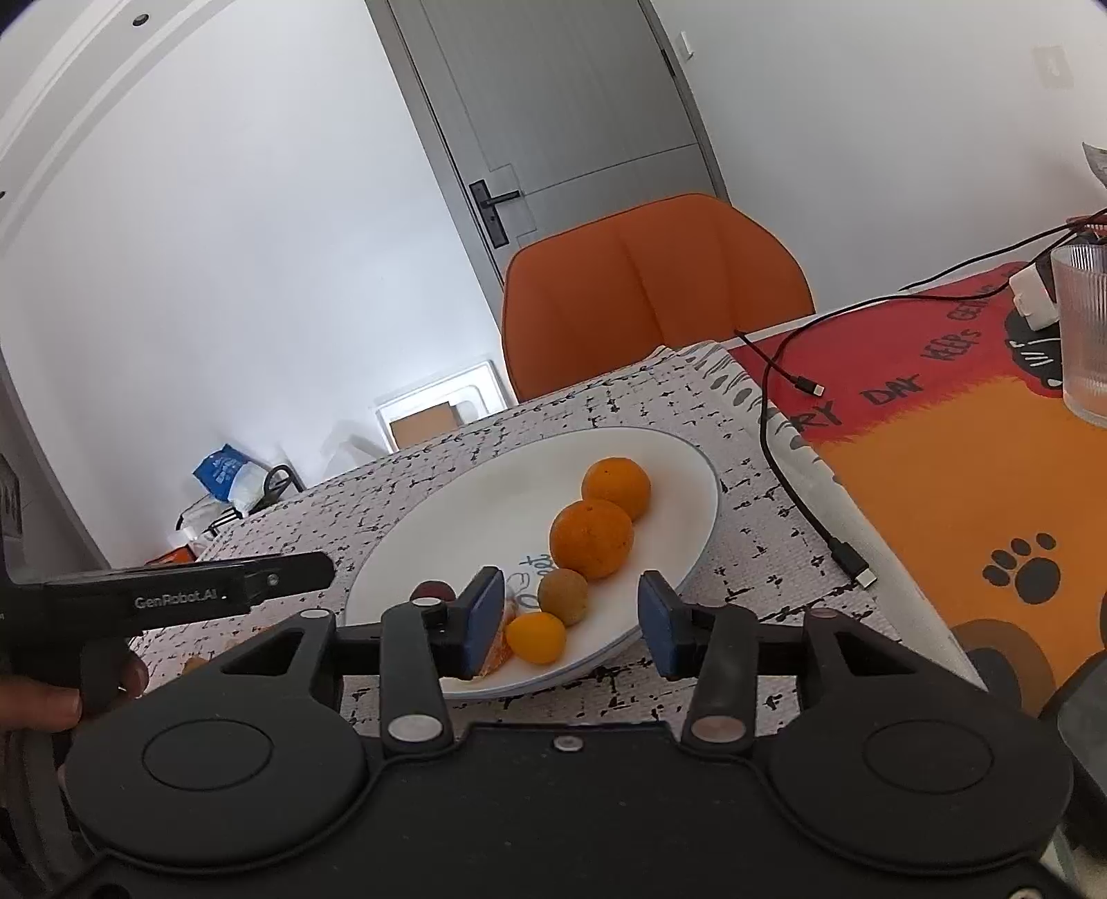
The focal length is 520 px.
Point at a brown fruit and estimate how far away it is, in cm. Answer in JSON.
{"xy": [564, 595], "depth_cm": 22.8}
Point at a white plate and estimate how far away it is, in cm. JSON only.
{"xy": [430, 525], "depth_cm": 32.3}
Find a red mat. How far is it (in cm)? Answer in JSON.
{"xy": [969, 470], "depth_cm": 22.4}
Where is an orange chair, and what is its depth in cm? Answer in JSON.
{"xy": [658, 290], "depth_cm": 77.9}
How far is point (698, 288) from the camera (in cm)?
76.3
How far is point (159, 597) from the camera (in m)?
0.14
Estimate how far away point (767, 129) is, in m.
1.05
